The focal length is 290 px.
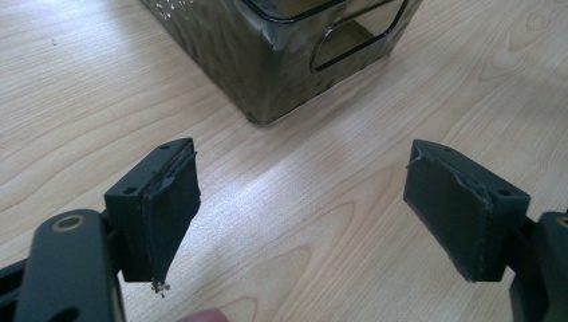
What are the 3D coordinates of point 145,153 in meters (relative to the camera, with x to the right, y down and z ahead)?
(-0.079, -0.004, 0.165)

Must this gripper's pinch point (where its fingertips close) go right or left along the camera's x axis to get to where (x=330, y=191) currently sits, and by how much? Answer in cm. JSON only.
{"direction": "right", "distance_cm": 2.3}

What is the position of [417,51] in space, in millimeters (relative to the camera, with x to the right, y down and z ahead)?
(118, -97, 257)

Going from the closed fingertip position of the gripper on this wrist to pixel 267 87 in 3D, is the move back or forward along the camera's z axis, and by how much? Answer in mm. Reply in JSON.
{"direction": "forward", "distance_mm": 50}

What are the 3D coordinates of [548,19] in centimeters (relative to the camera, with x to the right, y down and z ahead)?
(30.3, -16.2, 33.2)

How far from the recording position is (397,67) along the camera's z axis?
241 mm

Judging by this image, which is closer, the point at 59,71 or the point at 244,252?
the point at 244,252

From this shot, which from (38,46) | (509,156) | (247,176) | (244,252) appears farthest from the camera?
(509,156)

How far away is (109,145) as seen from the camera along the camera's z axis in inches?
6.43

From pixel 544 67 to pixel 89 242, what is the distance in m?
0.382

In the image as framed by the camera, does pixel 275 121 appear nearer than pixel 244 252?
No

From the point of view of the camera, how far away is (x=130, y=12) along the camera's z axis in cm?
21.9

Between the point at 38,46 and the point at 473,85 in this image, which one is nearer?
the point at 38,46

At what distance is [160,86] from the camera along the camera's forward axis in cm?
19.0

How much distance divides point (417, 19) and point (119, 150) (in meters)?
0.287

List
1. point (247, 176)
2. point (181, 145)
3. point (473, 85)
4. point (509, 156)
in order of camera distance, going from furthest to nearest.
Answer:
point (473, 85), point (509, 156), point (247, 176), point (181, 145)

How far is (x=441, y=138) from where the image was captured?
0.686 feet

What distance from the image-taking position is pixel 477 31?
29.2 cm

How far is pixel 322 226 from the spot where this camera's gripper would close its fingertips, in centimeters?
6.9

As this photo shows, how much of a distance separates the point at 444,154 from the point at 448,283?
10.3 centimetres

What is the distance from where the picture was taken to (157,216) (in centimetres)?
7.8

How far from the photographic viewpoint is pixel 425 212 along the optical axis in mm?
94

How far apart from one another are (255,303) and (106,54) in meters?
0.185

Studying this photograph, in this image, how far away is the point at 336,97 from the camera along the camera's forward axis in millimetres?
212

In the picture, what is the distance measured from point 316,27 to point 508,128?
0.187m

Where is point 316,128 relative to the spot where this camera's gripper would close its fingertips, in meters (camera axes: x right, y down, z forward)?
(0.017, -0.017, 0.087)

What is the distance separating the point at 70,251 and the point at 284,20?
11.0cm
